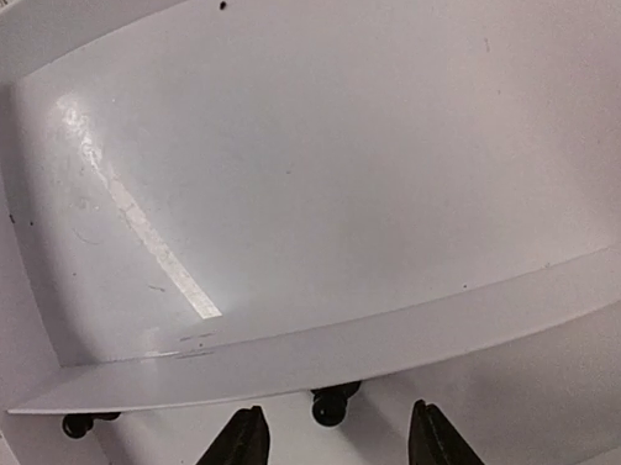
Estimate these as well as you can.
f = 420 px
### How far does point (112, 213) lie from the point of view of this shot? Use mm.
115 mm.

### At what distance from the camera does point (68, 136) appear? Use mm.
113 mm.

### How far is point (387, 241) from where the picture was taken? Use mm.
108 mm.

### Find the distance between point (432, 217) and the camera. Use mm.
105 mm.

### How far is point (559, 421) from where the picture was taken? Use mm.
111 mm.

